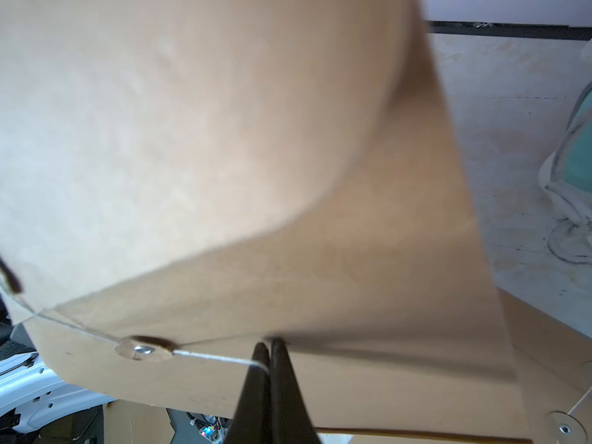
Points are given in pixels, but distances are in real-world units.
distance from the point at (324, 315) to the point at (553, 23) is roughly 21.9in
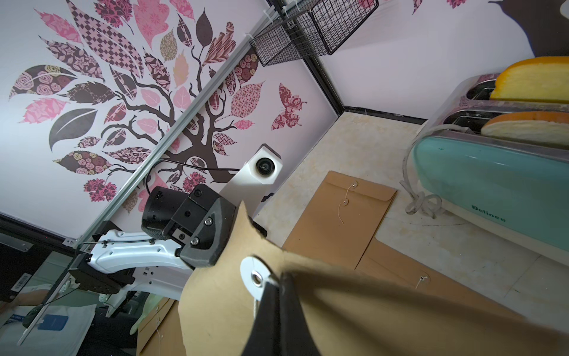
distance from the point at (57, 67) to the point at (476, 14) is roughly 37.8in
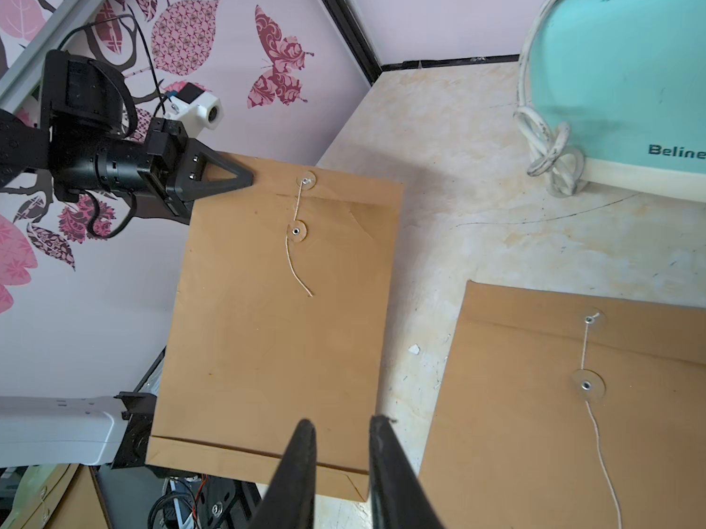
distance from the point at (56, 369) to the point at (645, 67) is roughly 36.8in
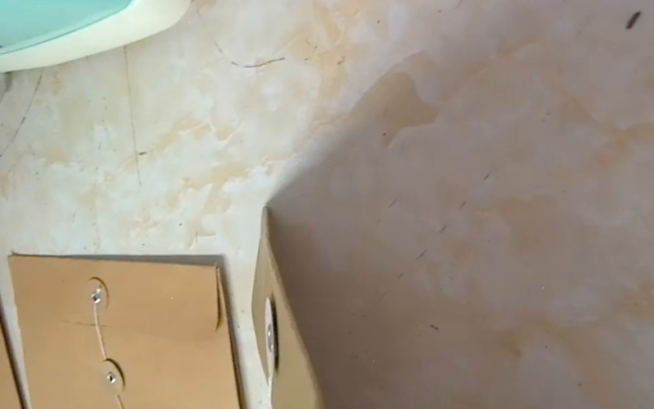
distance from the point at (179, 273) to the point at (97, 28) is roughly 5.5in
